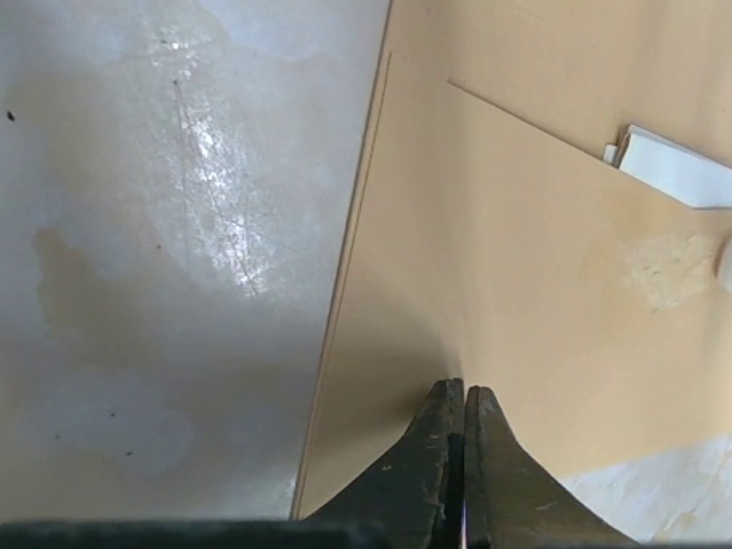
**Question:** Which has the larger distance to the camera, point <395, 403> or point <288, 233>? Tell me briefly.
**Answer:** Point <395, 403> is the farther one.

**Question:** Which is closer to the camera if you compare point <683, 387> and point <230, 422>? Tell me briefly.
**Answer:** Point <230, 422> sits closer.

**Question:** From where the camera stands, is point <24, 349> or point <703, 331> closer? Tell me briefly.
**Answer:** Should be point <24, 349>.

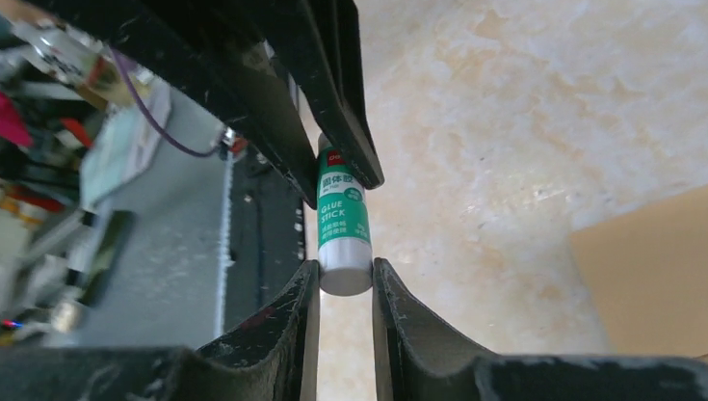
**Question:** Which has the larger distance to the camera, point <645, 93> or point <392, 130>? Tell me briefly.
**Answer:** Point <392, 130> is the farther one.

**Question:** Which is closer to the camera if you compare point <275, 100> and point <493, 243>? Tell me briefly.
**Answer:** Point <275, 100> sits closer.

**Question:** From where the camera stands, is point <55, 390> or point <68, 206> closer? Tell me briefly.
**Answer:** Should be point <55, 390>.

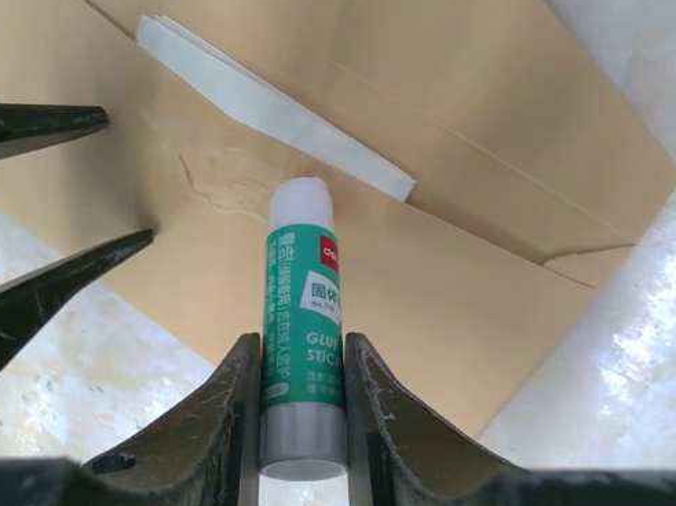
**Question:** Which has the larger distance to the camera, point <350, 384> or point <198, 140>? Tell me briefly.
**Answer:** Point <198, 140> is the farther one.

